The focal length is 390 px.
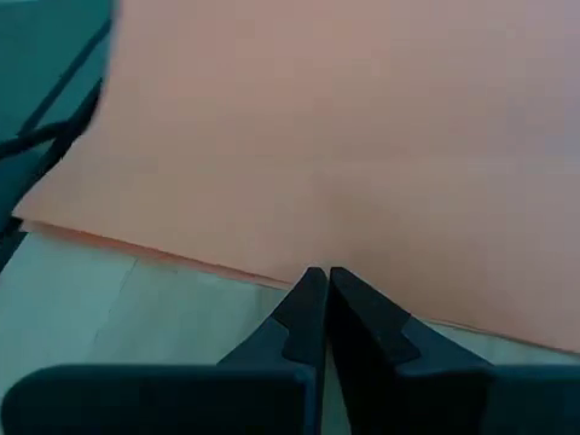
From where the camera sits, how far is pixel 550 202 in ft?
0.398

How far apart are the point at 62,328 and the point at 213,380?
103mm

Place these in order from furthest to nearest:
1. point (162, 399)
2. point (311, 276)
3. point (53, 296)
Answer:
point (53, 296) → point (311, 276) → point (162, 399)

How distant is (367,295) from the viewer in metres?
0.085

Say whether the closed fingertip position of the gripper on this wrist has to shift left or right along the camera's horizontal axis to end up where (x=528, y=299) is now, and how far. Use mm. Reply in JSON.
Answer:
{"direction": "right", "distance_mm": 56}

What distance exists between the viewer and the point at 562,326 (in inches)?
4.10

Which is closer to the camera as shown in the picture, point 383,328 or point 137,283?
point 383,328

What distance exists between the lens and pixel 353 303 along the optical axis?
3.16 inches

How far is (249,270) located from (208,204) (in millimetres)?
30

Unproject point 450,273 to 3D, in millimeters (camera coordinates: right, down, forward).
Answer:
(48, 17, 115)

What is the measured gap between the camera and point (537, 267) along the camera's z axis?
112mm

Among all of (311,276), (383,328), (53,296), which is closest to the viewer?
(383,328)

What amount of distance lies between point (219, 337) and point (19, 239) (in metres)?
0.078

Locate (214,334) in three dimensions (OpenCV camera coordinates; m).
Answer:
(-0.022, 0.033, 0.111)

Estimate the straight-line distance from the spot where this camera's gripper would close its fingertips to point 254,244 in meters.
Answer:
0.031

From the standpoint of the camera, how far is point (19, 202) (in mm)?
139

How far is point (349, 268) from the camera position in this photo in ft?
0.395

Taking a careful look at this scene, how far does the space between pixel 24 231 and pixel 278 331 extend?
111 millimetres

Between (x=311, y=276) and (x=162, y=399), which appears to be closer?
(x=162, y=399)

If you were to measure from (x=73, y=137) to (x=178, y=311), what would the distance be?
8.8 cm

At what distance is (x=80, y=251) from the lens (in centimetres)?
12.8

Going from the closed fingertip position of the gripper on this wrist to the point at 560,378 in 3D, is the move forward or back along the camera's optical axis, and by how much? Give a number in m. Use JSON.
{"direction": "back", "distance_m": 0.076}

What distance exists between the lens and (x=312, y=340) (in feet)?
0.211

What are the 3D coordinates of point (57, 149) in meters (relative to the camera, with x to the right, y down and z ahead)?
(-0.090, -0.026, 0.150)

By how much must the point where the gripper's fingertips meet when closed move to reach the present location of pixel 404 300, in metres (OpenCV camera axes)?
(0.022, 0.005, 0.004)

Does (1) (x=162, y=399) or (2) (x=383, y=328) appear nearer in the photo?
(1) (x=162, y=399)
